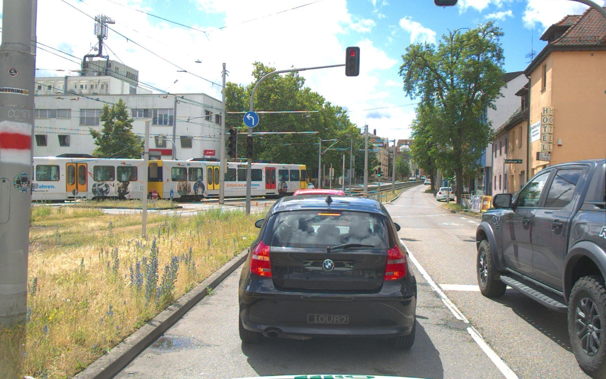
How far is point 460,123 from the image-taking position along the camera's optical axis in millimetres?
36402

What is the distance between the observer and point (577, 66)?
2649cm

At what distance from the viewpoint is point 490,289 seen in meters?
7.55

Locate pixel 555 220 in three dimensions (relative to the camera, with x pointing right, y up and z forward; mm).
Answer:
(2595, -336, 5334)

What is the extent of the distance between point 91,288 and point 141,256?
2795 millimetres

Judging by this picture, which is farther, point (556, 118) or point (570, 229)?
point (556, 118)

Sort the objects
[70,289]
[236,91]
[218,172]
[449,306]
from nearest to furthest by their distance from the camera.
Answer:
[70,289]
[449,306]
[218,172]
[236,91]

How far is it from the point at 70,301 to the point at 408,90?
35.0 metres

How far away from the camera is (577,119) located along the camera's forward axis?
86.8 feet

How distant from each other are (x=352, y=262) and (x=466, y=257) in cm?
805

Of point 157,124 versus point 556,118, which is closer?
point 556,118

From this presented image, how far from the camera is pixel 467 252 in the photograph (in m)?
12.7

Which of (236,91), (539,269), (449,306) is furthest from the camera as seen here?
(236,91)

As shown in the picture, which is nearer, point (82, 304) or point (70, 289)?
point (82, 304)

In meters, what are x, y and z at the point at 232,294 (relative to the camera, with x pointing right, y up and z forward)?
(-1.09, -1.49, 7.38)

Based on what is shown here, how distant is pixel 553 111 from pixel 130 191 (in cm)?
3029

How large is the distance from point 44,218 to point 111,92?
6459 centimetres

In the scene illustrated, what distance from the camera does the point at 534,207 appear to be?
20.5 ft

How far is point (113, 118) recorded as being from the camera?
6229 cm

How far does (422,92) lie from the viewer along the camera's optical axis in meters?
40.1

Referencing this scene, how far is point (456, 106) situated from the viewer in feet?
120

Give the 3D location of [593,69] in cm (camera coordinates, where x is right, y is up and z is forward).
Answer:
(1472, 575, 2623)

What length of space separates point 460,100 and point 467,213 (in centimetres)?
938
